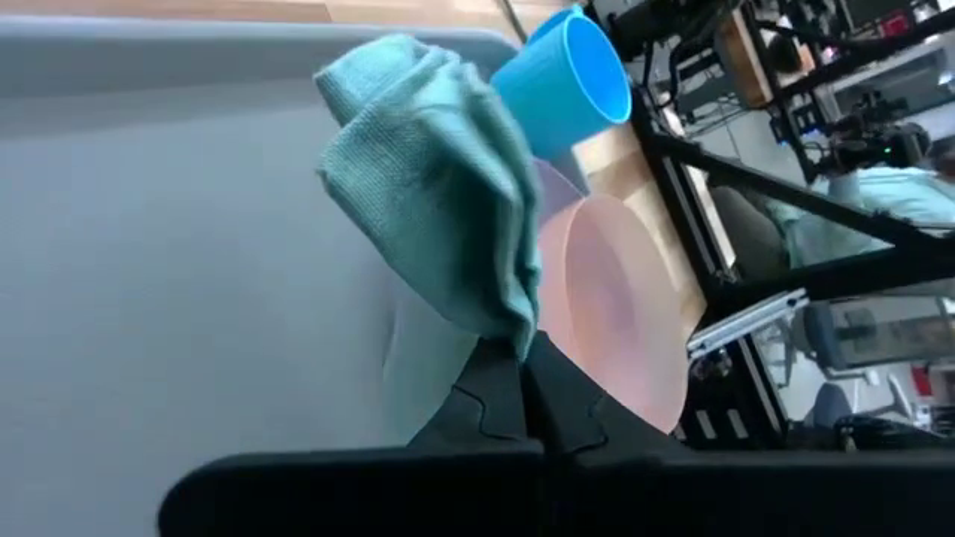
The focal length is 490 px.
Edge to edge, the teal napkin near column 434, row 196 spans 4 cm.
